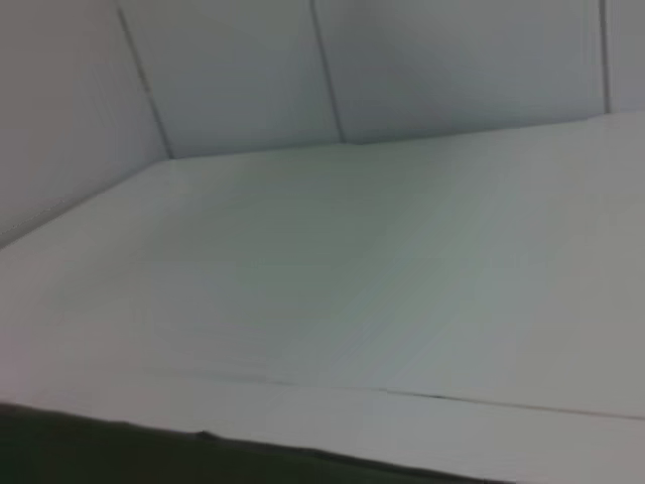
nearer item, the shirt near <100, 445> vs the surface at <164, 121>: The shirt near <100, 445>
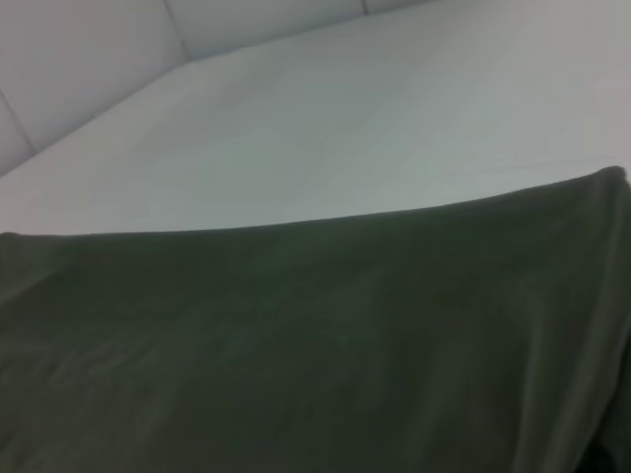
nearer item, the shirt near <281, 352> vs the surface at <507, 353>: The surface at <507, 353>
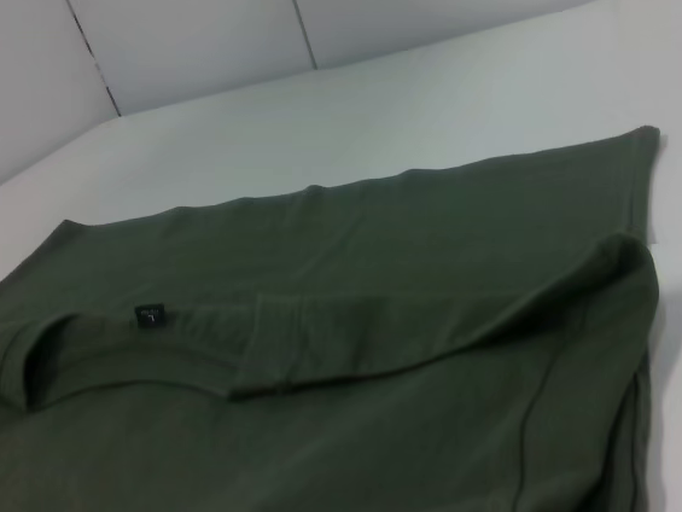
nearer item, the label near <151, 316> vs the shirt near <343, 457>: The shirt
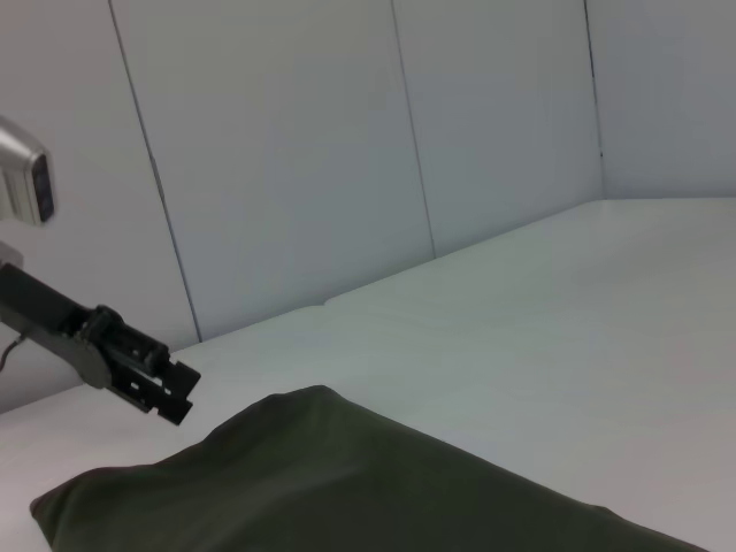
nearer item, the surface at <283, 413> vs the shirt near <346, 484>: The shirt near <346, 484>
